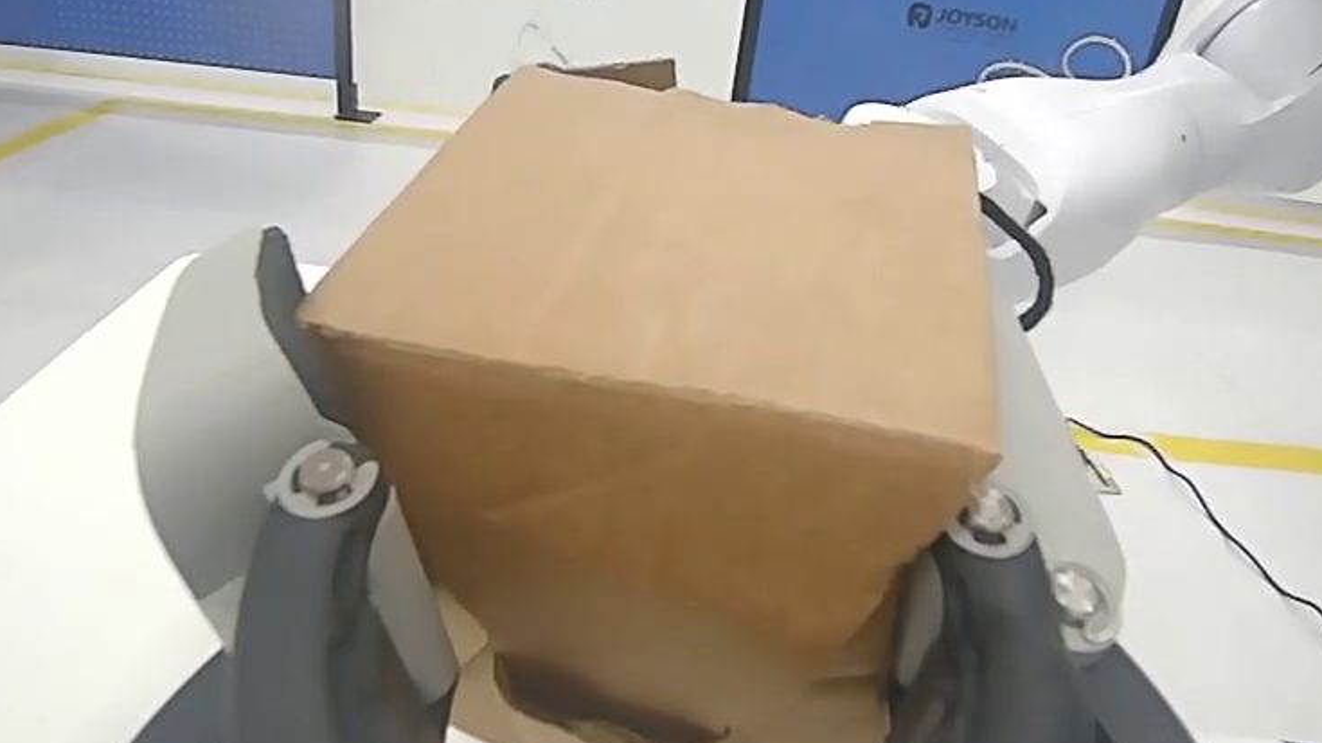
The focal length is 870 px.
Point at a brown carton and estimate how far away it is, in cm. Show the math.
Pixel: (661, 362)
Opposite edges: (352, 409), (964, 496)
Apparent size = sqrt((964 - 352)**2 + (496 - 409)**2) = 618 px
Real size ~ 6.7 cm
Distance = focal length * real size / apparent size = 870 * 6.7 / 618 = 9.4 cm
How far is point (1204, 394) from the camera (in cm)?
203.9
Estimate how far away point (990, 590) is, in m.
0.082
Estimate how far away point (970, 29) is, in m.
3.042
